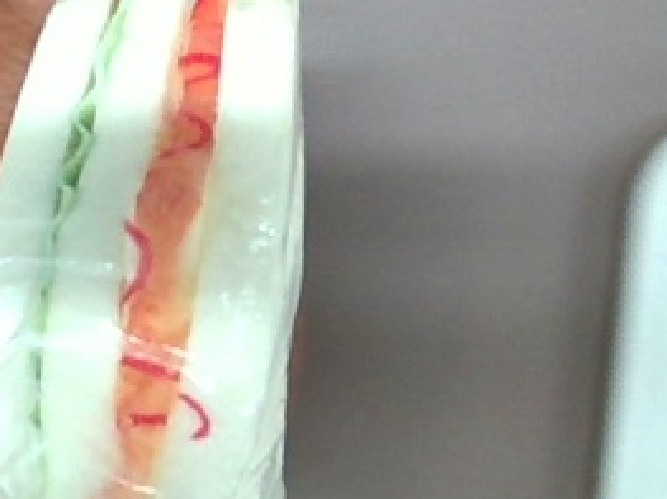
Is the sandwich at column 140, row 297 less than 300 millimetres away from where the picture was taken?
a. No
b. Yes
b

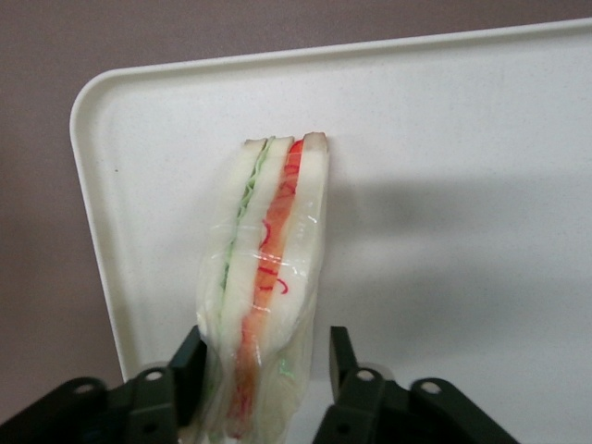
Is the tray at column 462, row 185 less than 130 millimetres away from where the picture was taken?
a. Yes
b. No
b

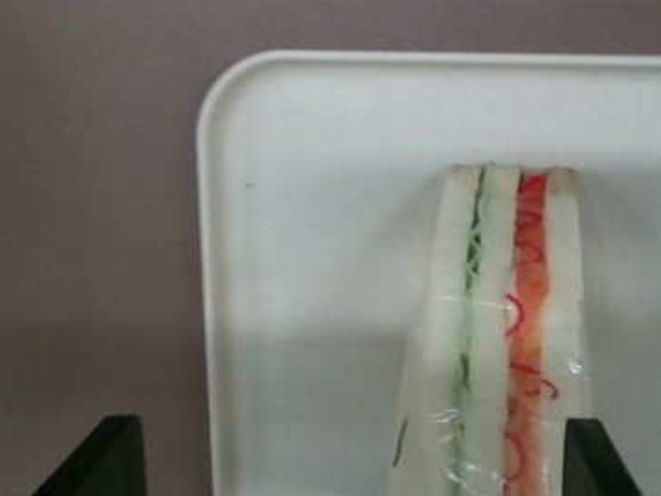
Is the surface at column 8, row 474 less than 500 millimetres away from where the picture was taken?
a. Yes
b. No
a

